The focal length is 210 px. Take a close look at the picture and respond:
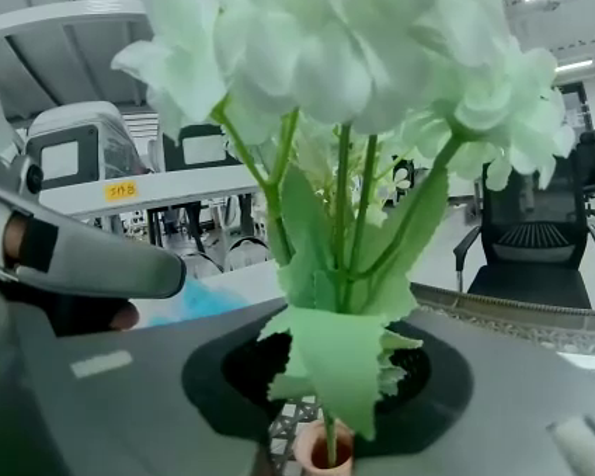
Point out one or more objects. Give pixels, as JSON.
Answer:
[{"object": "small terracotta-coloured vase", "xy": [317, 464]}]

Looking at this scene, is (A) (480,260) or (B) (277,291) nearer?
(B) (277,291)

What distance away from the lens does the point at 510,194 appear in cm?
66.5

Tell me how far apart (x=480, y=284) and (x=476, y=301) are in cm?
50.2

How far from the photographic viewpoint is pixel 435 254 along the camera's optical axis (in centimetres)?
196.7

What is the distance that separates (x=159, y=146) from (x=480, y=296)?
0.902 meters

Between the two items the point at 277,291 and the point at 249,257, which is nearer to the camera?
the point at 277,291

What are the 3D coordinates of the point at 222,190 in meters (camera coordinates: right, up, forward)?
(-0.157, 0.094, 0.428)

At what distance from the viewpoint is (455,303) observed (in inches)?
16.12

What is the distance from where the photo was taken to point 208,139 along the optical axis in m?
0.565

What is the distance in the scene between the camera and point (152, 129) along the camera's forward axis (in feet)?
2.632

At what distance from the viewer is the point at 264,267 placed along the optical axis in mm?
1024

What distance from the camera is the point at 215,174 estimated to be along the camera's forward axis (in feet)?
1.361

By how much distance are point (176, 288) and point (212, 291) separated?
1.988 feet

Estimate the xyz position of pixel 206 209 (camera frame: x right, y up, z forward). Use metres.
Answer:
(-1.993, 0.565, 4.569)

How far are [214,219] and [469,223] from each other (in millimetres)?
4782

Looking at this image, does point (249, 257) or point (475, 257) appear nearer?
point (249, 257)

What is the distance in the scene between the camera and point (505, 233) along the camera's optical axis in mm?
692
